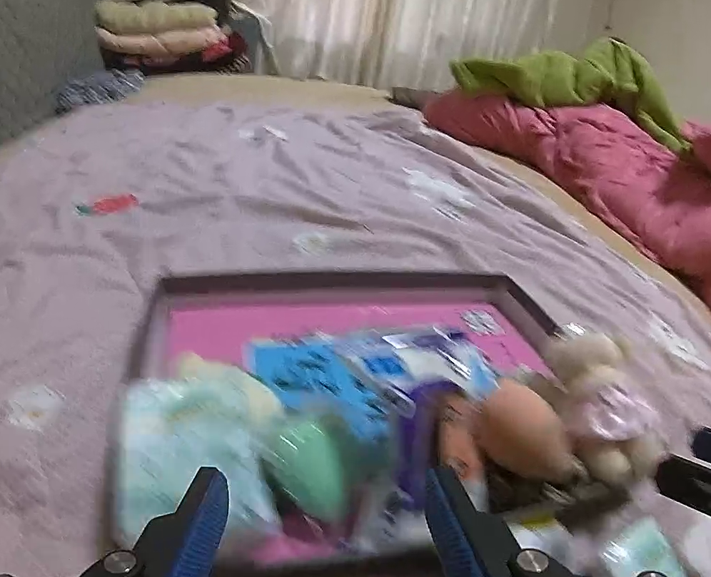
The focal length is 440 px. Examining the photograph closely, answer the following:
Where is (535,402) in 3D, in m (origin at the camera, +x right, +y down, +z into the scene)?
(0.088, 0.052, 0.194)

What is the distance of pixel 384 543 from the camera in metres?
0.15

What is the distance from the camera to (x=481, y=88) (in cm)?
98.3

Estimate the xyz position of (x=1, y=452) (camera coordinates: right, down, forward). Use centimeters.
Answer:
(-19.4, 8.1, 16.9)

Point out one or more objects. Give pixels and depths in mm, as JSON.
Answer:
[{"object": "green blanket", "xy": [563, 71], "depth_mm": 947}, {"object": "pink dress", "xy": [606, 406], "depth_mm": 212}, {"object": "shallow pink-bottomed box", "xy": [335, 285], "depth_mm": 353}, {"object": "peach soft ball", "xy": [520, 435], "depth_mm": 185}, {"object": "purple cartoon bag", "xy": [406, 428], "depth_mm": 164}, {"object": "pale green tissue pack", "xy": [170, 442], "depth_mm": 147}]

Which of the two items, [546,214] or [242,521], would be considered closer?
[242,521]

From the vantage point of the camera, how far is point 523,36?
264.9 centimetres

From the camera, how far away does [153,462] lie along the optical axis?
0.464 ft

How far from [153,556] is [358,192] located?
52.2 centimetres

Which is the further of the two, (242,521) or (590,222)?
(590,222)

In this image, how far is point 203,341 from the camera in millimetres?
291

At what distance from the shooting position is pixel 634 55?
90.0 centimetres

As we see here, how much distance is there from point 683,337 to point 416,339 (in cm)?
44.4

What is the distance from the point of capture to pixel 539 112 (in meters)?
0.96

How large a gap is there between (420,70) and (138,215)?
2718mm

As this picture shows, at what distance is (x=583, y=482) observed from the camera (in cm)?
18.1

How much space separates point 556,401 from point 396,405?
0.465 feet

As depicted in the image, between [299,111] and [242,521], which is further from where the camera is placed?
[299,111]
